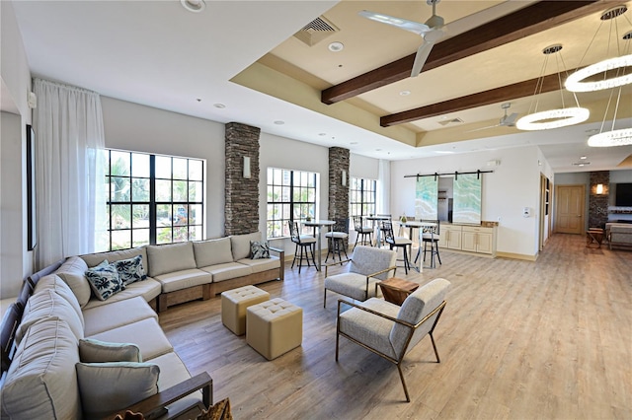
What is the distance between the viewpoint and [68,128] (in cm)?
350

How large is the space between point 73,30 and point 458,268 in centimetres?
720

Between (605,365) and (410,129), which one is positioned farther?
(410,129)

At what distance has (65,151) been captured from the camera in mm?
3473

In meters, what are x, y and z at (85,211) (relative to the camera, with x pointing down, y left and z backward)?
(0.02, 3.21, -3.64)

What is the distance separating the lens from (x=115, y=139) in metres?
4.00

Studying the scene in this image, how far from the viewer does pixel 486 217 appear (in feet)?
25.0

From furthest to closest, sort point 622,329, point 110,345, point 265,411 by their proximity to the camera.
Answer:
point 622,329, point 265,411, point 110,345

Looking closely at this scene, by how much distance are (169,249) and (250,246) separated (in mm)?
1409

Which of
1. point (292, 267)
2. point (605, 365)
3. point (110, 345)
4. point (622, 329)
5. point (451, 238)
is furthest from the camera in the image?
point (451, 238)

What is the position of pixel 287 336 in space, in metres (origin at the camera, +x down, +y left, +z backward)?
(1.30, 0.29, -2.68)

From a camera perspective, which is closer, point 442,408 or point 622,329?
point 442,408

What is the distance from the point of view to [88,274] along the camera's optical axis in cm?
296

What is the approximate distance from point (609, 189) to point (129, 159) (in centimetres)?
1696

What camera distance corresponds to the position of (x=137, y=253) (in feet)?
12.4

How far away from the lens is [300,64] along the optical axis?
357 centimetres

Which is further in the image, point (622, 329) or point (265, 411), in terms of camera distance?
point (622, 329)

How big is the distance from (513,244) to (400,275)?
156 inches

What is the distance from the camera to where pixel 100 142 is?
12.3 feet

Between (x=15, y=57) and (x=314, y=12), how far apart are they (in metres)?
2.46

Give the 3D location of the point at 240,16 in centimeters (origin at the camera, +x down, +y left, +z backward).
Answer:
(-156, 61, -210)

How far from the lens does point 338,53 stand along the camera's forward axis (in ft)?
10.7

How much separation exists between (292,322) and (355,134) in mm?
4421
